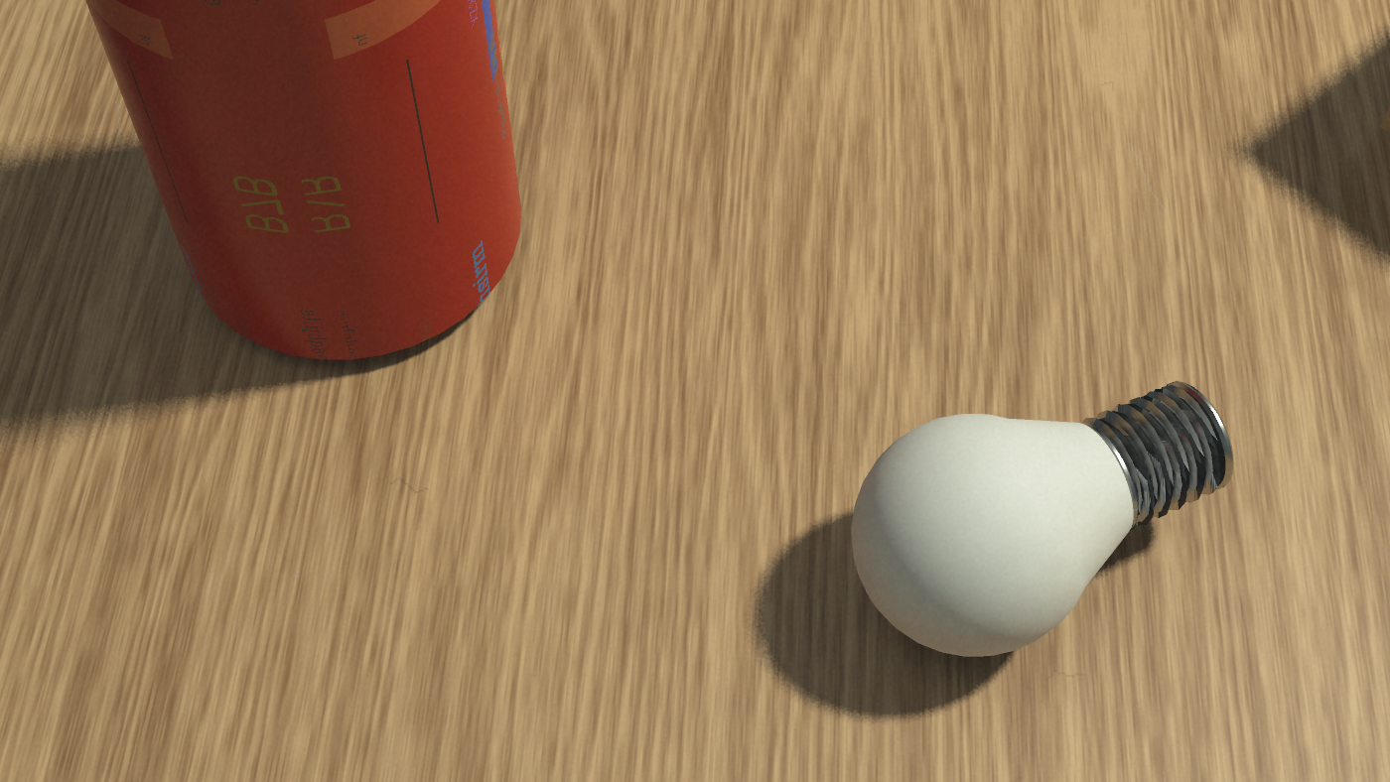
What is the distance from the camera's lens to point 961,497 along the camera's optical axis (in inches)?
14.50

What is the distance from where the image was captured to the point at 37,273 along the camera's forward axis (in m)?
0.461

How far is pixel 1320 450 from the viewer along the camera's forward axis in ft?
1.417

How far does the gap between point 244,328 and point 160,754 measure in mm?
103

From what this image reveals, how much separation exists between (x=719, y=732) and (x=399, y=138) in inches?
5.54

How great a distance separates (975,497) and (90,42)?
0.923ft

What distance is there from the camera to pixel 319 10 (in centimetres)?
34.8

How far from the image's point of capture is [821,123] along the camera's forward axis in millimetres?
487

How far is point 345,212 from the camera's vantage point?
39.6 cm

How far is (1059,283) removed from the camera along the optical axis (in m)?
0.458

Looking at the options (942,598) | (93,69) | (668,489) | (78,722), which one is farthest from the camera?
(93,69)

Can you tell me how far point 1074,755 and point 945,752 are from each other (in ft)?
0.088

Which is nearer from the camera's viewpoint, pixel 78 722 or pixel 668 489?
pixel 78 722

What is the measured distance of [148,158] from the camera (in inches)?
16.07

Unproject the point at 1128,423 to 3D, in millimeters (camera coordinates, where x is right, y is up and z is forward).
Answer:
(91, -7, 394)

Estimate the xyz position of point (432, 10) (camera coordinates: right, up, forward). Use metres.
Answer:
(-0.052, 0.075, 0.367)

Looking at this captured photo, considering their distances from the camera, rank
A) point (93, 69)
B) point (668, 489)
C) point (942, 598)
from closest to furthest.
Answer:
point (942, 598), point (668, 489), point (93, 69)

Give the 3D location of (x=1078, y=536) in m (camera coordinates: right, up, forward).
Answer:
(0.077, -0.029, 0.374)

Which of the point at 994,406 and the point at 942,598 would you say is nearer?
the point at 942,598

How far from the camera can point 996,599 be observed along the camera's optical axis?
36.9 centimetres

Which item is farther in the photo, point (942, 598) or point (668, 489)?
point (668, 489)

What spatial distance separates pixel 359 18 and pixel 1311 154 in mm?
256

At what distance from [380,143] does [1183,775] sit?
211mm
